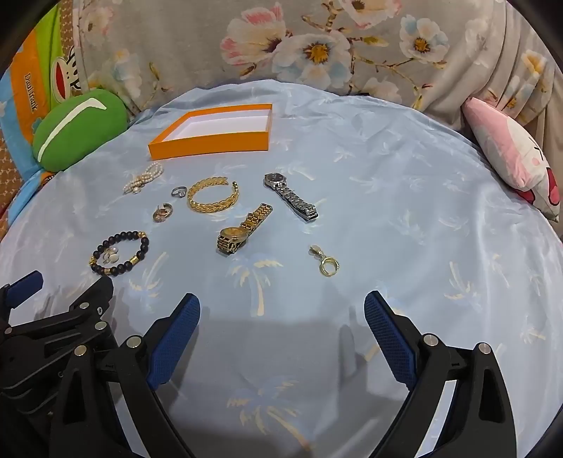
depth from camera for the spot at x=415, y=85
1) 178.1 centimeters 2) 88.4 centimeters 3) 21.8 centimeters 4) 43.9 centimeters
4) 43.9 centimeters
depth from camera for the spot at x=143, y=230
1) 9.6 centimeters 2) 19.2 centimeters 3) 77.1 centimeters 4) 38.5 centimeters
2) 19.2 centimeters
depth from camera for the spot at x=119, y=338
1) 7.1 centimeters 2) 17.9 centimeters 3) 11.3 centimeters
3) 11.3 centimeters
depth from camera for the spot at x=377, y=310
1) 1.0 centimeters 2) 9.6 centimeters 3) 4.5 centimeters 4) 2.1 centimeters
2) 9.6 centimeters
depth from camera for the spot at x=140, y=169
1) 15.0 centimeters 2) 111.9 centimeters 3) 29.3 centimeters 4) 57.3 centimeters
3) 29.3 centimeters
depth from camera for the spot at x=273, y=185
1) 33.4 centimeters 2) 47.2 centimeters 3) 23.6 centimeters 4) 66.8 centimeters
3) 23.6 centimeters
